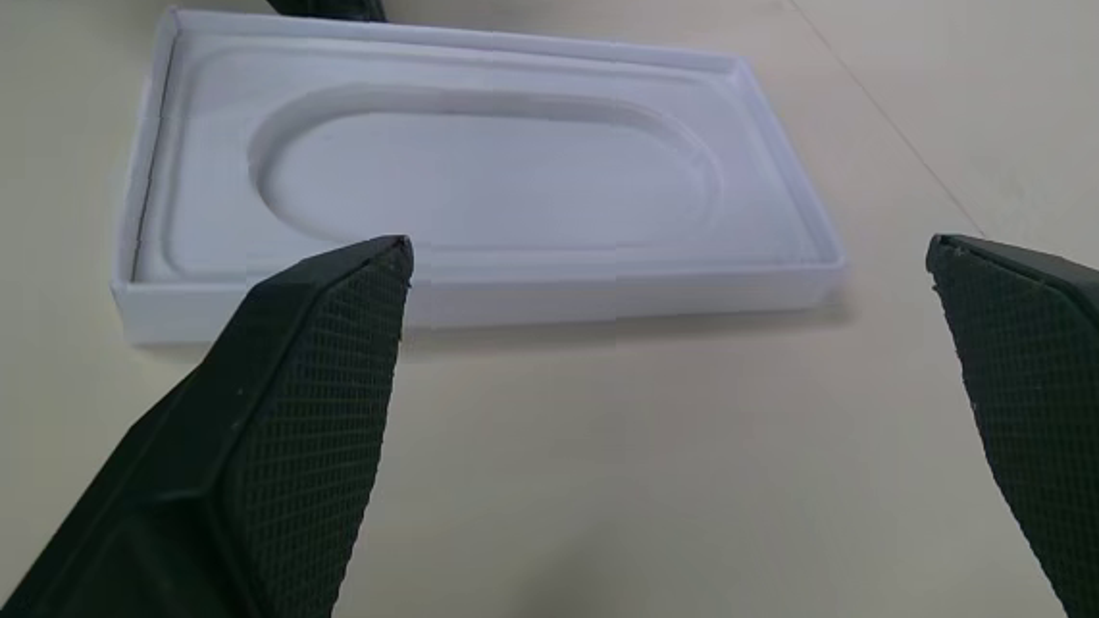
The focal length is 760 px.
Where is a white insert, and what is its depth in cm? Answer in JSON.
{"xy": [682, 162], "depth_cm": 22.8}
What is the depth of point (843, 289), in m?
0.209
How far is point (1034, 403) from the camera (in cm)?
7.7
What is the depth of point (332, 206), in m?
0.186
